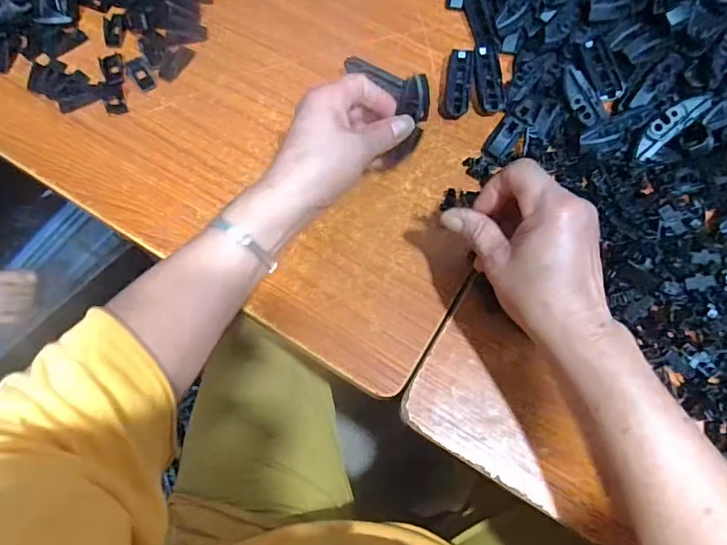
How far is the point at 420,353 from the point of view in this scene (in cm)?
38.8

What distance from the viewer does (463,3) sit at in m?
0.495

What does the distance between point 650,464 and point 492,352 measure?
0.144 metres

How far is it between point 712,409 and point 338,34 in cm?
46.6

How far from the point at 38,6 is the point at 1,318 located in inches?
19.28

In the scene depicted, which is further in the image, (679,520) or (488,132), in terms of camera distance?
(488,132)

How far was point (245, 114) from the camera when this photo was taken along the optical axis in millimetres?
467

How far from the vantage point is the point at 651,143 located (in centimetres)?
40.6

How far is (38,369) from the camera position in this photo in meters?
0.275

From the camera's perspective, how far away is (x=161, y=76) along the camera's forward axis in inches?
18.93

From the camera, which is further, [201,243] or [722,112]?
[722,112]

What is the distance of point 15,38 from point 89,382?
1.361 feet

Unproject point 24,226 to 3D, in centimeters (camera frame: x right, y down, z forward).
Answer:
(-74.1, -10.1, 107.2)

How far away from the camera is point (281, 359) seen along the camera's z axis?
49.3 cm

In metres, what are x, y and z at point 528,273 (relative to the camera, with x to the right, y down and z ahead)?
(0.099, 0.001, 0.294)

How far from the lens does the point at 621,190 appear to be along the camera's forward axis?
1.326 feet

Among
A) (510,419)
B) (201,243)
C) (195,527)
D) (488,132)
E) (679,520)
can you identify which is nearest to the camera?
(679,520)

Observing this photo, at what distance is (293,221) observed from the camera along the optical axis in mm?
340

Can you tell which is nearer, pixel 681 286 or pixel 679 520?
pixel 679 520

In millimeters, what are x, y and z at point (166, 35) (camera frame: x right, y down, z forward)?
(-197, -237, 492)

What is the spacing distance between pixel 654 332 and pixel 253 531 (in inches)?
14.08

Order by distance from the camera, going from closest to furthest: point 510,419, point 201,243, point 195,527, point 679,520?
point 679,520 → point 201,243 → point 510,419 → point 195,527

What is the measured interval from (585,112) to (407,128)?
0.552 ft
